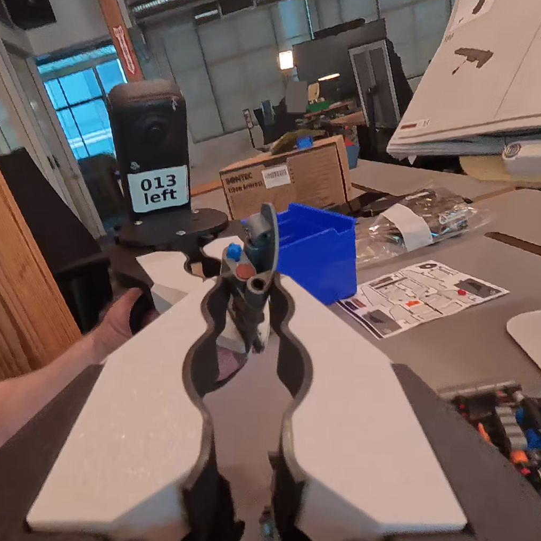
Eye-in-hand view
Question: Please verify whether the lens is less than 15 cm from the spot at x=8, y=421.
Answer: Nope.

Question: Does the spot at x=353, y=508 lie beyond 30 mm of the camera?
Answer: Yep.

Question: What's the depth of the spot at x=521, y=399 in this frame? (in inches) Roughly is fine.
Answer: 10 in.

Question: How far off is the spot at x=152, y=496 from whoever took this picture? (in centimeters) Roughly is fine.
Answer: 6 cm.

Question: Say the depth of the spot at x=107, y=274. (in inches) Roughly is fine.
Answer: 46 in.

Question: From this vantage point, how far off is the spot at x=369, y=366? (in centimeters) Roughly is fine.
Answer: 9 cm.

